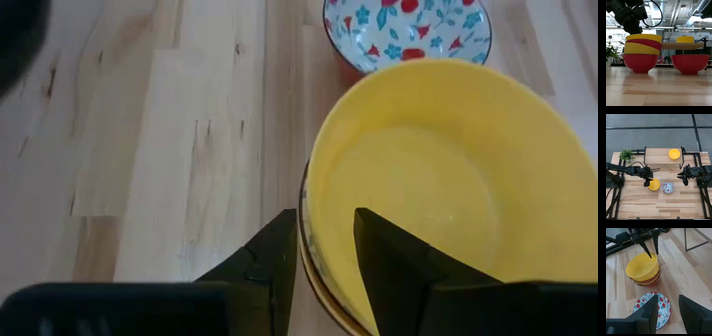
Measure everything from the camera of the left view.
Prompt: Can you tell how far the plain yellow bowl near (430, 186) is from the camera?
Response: I'd estimate 15.2 centimeters.

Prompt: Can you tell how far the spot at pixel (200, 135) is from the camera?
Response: I'd estimate 24.4 centimeters.

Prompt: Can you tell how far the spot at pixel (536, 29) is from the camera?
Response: I'd estimate 29.3 centimeters.

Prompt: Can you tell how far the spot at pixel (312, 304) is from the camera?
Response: I'd estimate 20.7 centimeters.

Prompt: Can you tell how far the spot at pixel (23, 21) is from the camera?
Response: I'd estimate 27.4 centimeters.

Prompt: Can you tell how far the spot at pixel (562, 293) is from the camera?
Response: I'd estimate 3.5 centimeters.

